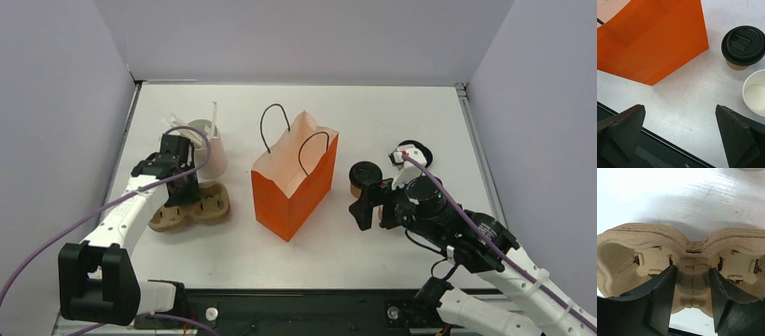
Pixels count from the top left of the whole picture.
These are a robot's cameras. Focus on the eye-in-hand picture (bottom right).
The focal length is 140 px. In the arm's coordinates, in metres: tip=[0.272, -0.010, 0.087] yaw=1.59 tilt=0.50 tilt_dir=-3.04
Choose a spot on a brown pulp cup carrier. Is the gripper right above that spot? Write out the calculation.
Brown pulp cup carrier: at (617, 255)
Spot straight below the gripper: (692, 269)
Gap right in the picture ≈ -0.087 m
Gap up in the picture ≈ 0.012 m
Picture right, in the arm's axes = (cos(yaw), sin(yaw)) = (cos(1.59), sin(1.59)) = (-0.019, 1.000)
Picture up, in the arm's axes = (-sin(yaw), cos(yaw)) = (-1.000, -0.019)
Move = gap right * picture right + gap up * picture up = -0.087 * (-0.019, 1.000) + 0.012 * (-1.000, -0.019) = (-0.010, -0.087) m
Goal = tip + move = (0.272, -0.010) + (-0.010, -0.087) = (0.262, -0.097) m
Distance to move = sqrt((-0.010)^2 + (-0.087)^2) = 0.088 m
Lined up (within 0.02 m)? 0.088 >= 0.02, so no
